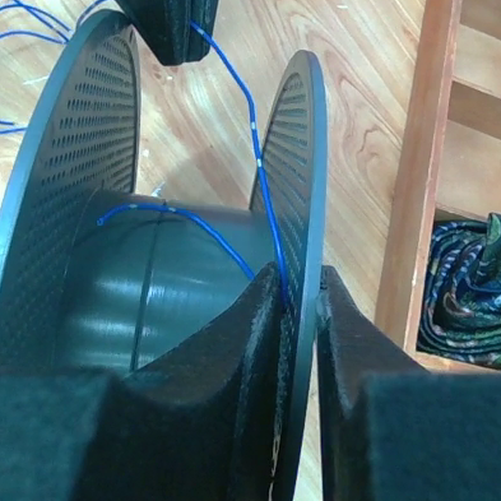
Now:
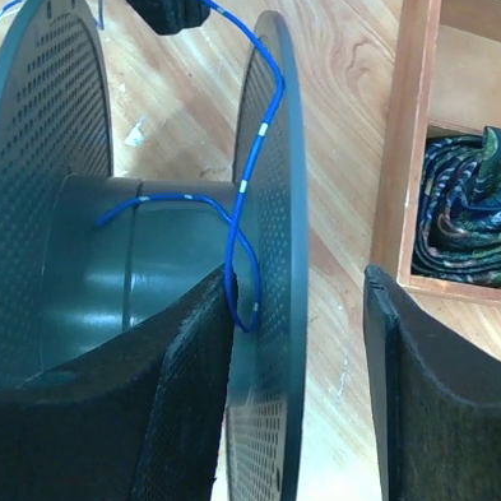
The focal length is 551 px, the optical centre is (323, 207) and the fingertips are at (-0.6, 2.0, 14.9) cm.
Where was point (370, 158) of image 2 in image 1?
[376, 237]
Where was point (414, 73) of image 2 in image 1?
[423, 159]
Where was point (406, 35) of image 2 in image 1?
[413, 125]
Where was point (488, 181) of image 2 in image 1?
[491, 265]
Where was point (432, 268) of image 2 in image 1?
[436, 346]
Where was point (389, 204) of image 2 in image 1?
[394, 282]
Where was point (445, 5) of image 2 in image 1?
[452, 101]
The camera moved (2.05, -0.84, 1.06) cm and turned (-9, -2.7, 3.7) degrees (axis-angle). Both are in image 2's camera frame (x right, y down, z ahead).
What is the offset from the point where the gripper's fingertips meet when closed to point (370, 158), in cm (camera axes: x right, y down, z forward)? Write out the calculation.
In image 1: (376, 237)
Lens distortion: small
With the camera's turn undone = (376, 237) rotated by (9, 2.7, -3.7) degrees = (402, 146)
Disparity in x = 402 - 370 = 32 px
Pixels from centre = 402 - 323 = 79 px
Depth = (focal length × move right - pixels from centre × move ahead) / disparity = (551 × 2.05 - 79 × 1.06) / 32 = (1129.55 - 83.74) / 32 = 1045.81 / 32 = 32.7 cm
Right of the camera = (x - centre x) × depth / focal length = (370 - 323) × 32.7 / 551 = 2.8 cm
Down from the camera = (y - centre y) × depth / focal length = (158 - 207) × 32.7 / 551 = -2.9 cm
Offset = (right, down, depth) - fingertips = (2.8, -2.9, 32.7) - (-0.6, 2.0, 14.9) = (3.4, -4.9, 17.8) cm
If I closed now, would that point be between the fingertips? no
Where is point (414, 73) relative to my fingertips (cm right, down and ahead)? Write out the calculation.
In image 1: (423, 159)
Lens distortion: small
With the camera's turn undone = (423, 159) rotated by (9, 2.7, -3.7) degrees = (447, 61)
Disparity in x = 447 - 414 = 33 px
Pixels from centre = 447 - 323 = 124 px
Depth = (focal length × move right - pixels from centre × move ahead) / disparity = (551 × 2.05 - 124 × 1.06) / 33 = (1129.55 - 131.44) / 33 = 998.11 / 33 = 30.2 cm
Right of the camera = (x - centre x) × depth / focal length = (414 - 323) × 30.2 / 551 = 5.0 cm
Down from the camera = (y - centre y) × depth / focal length = (73 - 207) × 30.2 / 551 = -7.3 cm
Offset = (right, down, depth) - fingertips = (5.0, -7.3, 30.2) - (-0.6, 2.0, 14.9) = (5.6, -9.3, 15.3) cm
If I closed now, would that point be between the fingertips? no
